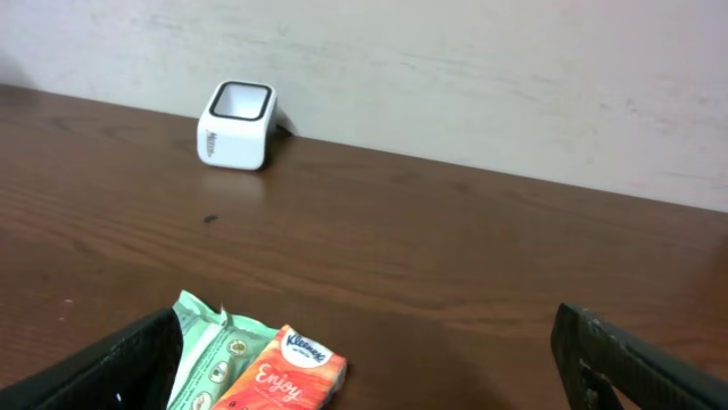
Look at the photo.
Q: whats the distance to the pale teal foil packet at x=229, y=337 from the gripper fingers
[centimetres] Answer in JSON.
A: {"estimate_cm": 17.5}
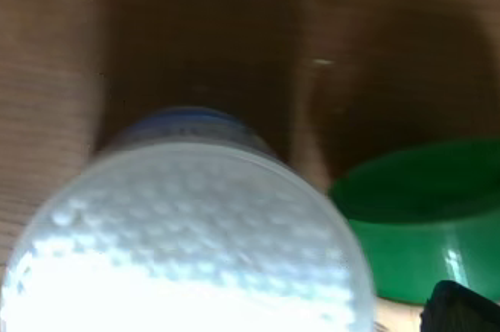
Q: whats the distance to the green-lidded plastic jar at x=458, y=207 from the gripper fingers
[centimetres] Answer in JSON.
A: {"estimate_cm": 7.8}
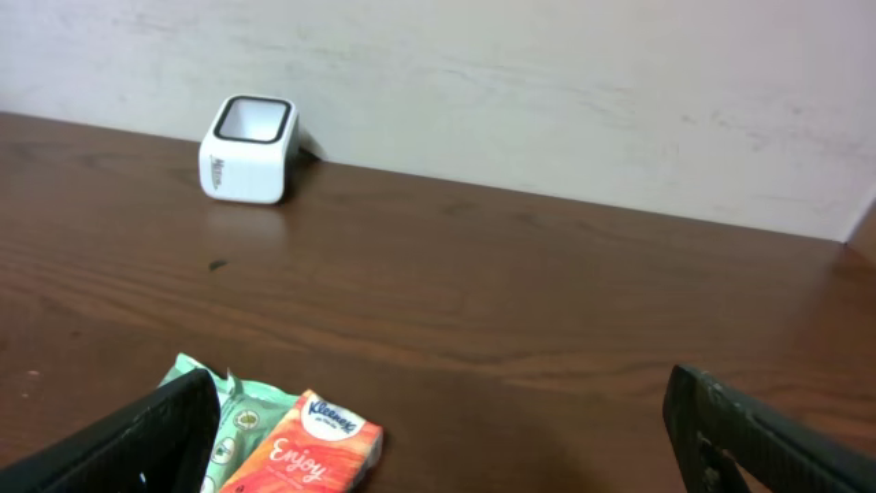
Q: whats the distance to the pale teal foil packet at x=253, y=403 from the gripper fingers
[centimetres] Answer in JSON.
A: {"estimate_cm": 18.1}
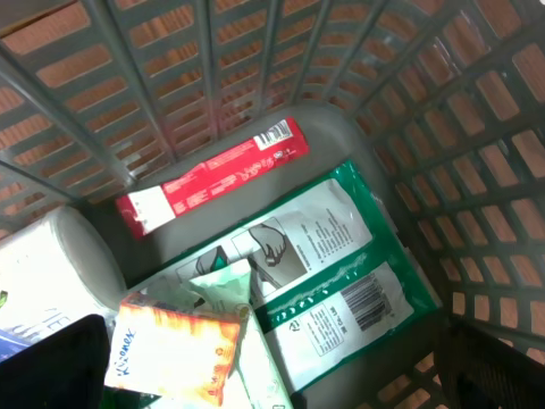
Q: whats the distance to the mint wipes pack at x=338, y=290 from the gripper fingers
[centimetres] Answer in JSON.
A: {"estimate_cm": 20.2}
